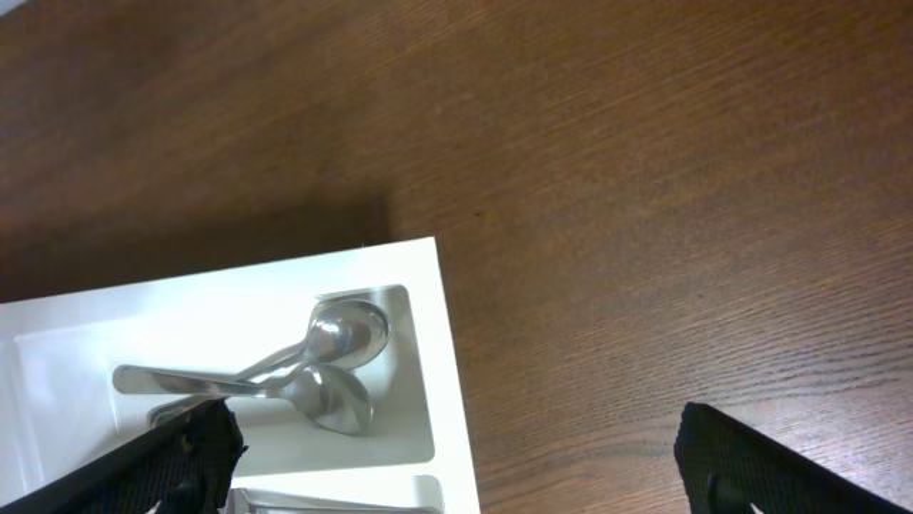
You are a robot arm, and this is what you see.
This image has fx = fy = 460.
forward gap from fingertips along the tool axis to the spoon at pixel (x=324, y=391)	0.14 m
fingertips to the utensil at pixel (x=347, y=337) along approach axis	0.16 m
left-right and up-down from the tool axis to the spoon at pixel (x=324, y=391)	0.08 m left and 0.12 m down
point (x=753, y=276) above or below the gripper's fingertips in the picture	above
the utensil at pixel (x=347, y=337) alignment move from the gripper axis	0.06 m left and 0.09 m down
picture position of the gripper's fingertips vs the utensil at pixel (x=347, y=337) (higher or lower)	lower
